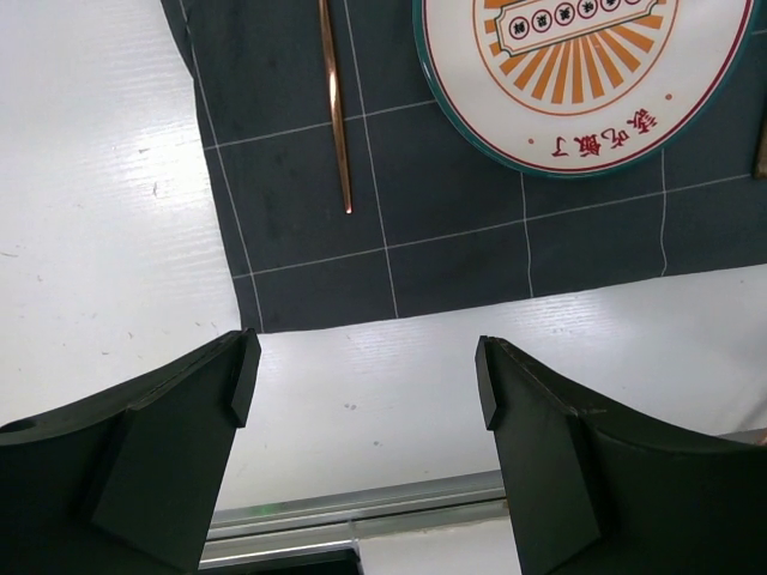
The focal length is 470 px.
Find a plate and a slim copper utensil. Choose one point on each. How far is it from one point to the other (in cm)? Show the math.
Plate: pixel (563, 89), depth ≈ 29.5 cm
Slim copper utensil: pixel (333, 86), depth ≈ 29.4 cm
Offset across the image ≈ 14.5 cm
Depth offset = 29.5 − 29.4 = 0.1 cm
Distance = √(offset across the image² + depth offset²) = √(14.5² + 0.1²) = 14.5 cm
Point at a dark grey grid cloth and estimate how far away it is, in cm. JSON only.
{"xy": [451, 230], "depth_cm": 32.5}
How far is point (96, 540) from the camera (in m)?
0.07
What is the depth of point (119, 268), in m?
0.33
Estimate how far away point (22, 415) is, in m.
0.37
